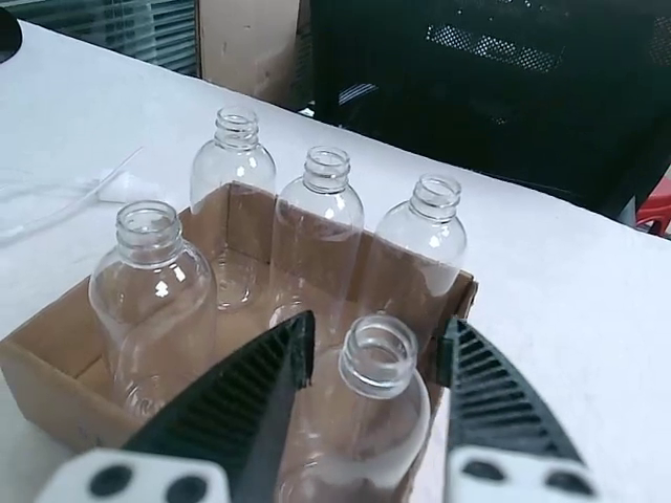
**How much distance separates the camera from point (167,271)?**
6 inches

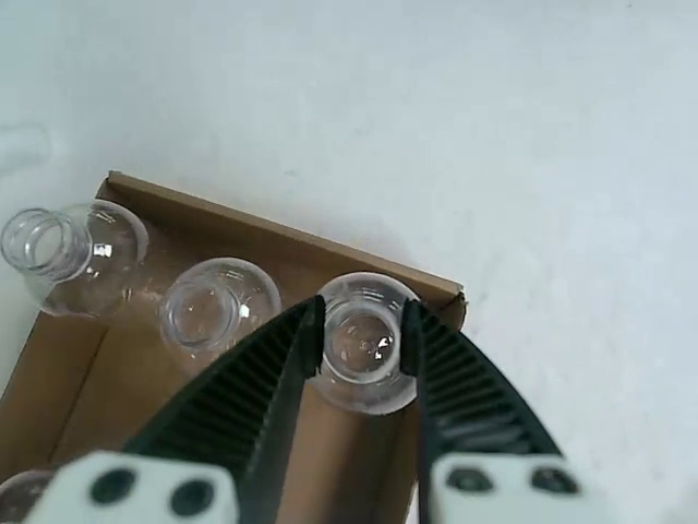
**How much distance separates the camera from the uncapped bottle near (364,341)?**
6 inches

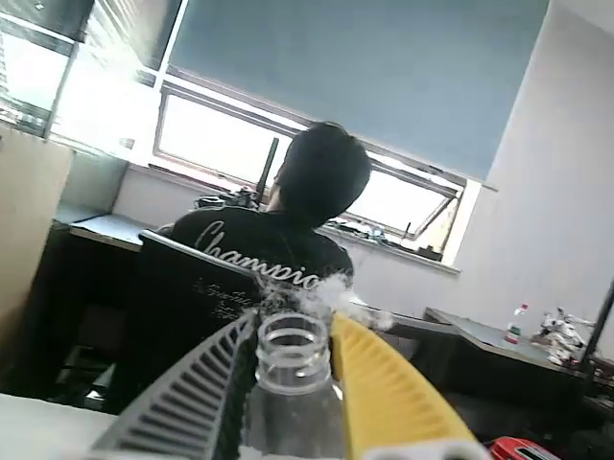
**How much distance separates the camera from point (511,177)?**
104 inches

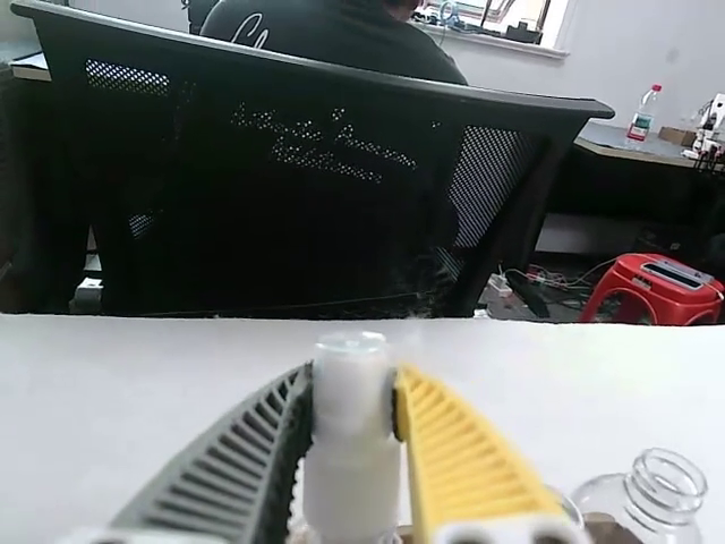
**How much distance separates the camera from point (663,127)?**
95 inches

